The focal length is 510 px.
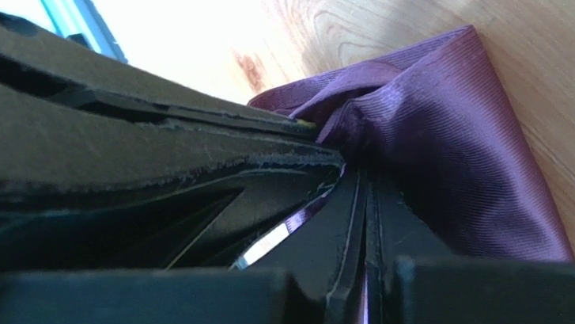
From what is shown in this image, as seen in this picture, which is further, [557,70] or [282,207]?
[282,207]

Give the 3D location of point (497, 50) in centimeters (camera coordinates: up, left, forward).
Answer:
(2.5, -4.7, 10.6)

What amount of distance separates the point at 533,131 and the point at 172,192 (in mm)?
76

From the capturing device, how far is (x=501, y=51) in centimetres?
10.5

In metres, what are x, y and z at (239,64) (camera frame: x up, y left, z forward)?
(0.041, 0.019, 0.214)

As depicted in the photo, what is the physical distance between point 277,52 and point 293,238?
10.6cm

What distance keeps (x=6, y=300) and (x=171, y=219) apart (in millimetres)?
59

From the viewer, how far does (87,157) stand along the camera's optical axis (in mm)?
68

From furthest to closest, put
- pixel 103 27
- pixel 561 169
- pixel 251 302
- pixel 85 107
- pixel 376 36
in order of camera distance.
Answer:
pixel 103 27
pixel 376 36
pixel 561 169
pixel 85 107
pixel 251 302

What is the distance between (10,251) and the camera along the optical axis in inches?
3.09

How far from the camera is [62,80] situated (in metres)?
0.078

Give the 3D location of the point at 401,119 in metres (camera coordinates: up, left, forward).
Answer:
(0.010, -0.027, 0.116)

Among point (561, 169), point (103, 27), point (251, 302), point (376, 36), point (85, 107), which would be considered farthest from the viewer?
point (103, 27)

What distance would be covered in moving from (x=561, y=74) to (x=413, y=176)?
0.043 meters

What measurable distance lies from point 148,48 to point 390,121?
218 mm

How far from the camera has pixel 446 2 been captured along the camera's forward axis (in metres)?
0.113

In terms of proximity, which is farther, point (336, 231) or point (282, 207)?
point (282, 207)

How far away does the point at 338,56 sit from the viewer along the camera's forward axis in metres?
0.156

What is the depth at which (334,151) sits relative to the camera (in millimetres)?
128

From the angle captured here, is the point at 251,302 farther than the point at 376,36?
No

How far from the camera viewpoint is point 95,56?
0.299ft

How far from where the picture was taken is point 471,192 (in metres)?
0.116

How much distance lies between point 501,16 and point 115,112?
7.8 cm
